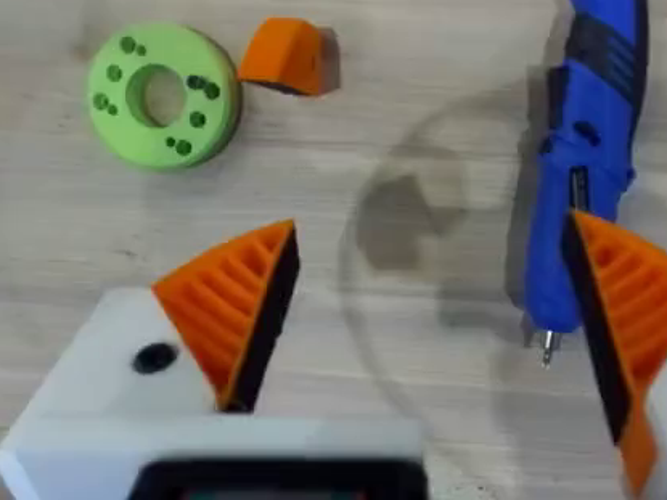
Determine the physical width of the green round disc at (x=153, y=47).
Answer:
The green round disc at (x=153, y=47) has a width of 0.091 metres.
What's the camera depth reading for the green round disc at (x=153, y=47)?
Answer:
The distance between the lens and the green round disc at (x=153, y=47) is 0.347 metres.
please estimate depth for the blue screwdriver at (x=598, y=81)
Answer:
The distance between the lens and the blue screwdriver at (x=598, y=81) is 0.318 metres.
